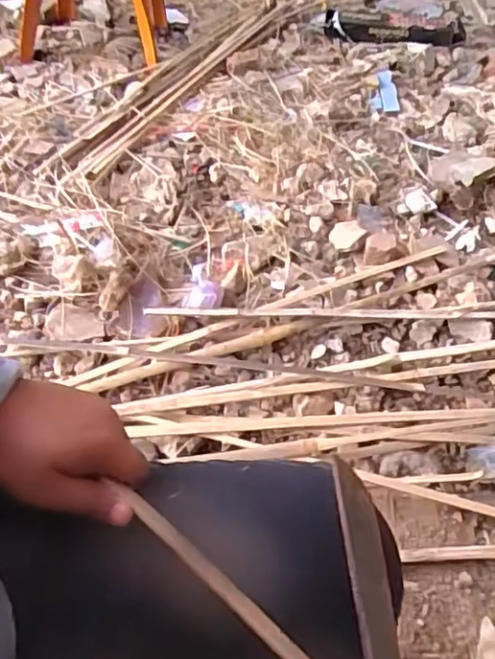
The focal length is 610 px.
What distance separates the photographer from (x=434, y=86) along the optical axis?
156.0cm

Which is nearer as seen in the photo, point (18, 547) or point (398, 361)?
point (18, 547)

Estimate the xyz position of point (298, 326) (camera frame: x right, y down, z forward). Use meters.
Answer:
(0.084, -0.006, 0.996)

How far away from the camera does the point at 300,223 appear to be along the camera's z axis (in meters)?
1.152

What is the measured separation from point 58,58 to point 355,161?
2.596 feet

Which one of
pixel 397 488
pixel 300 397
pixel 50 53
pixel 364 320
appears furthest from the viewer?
pixel 50 53

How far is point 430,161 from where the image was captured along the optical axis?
134.0cm

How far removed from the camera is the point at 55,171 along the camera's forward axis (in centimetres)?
116.6

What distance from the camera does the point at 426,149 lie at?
136.8 cm

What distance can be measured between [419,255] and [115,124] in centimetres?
69.1

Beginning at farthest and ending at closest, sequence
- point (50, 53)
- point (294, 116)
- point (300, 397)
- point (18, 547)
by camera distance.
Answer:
1. point (50, 53)
2. point (294, 116)
3. point (300, 397)
4. point (18, 547)

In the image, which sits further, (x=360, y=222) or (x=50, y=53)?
(x=50, y=53)

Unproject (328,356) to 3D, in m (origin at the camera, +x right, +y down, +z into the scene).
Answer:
(0.130, 0.044, 0.983)

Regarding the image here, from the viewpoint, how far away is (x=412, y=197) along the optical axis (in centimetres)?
123.8

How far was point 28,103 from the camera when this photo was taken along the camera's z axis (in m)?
1.315

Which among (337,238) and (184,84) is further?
(184,84)

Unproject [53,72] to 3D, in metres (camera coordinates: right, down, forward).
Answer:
(-0.472, -0.625, 1.455)

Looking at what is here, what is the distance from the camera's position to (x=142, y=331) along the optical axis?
3.219ft

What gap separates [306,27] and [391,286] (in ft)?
3.270

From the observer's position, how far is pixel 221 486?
0.461 metres

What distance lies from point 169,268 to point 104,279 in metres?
0.129

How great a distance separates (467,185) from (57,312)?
852mm

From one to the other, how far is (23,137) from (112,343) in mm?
564
